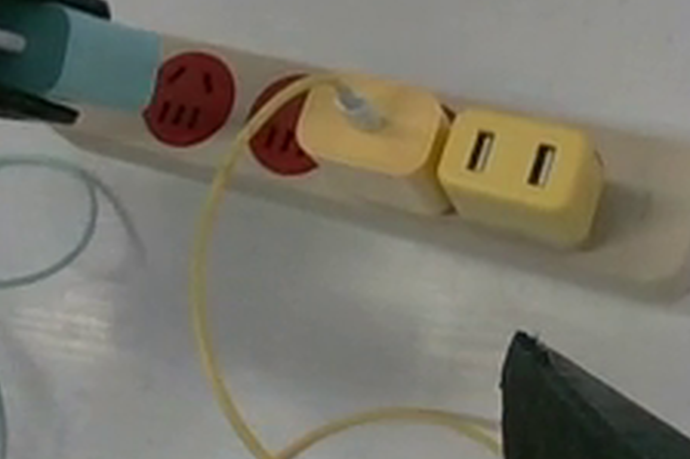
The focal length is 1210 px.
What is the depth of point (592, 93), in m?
0.419
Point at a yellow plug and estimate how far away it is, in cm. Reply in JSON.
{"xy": [515, 174], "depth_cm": 34.1}
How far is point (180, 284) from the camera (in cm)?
46.1
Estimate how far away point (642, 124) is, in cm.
40.9
